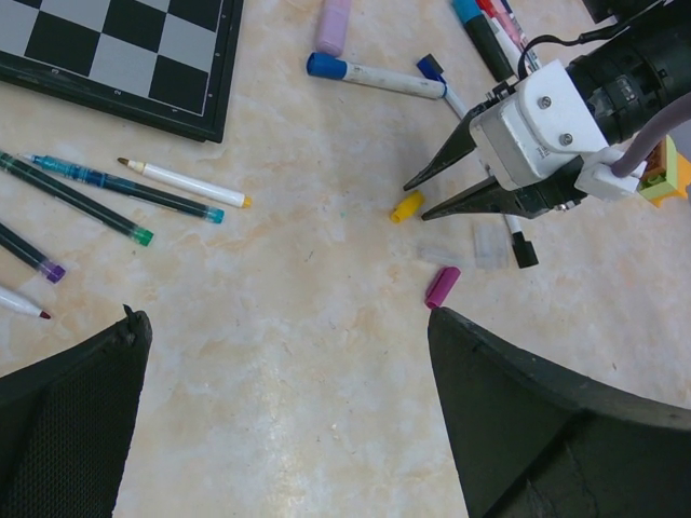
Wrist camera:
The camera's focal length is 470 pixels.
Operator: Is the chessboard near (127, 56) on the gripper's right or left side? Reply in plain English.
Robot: Left for the chessboard.
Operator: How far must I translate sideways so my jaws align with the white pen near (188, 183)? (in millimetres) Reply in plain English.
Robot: 68 mm left.
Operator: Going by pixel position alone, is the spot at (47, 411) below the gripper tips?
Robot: Yes.
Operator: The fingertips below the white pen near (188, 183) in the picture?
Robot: Yes.
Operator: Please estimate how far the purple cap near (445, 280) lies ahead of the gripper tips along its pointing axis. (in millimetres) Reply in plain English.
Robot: 146 mm ahead.
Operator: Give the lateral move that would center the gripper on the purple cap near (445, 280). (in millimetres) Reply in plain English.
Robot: Roughly 122 mm right.
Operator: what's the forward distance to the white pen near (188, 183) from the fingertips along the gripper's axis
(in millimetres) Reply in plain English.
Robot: I'd say 151 mm.
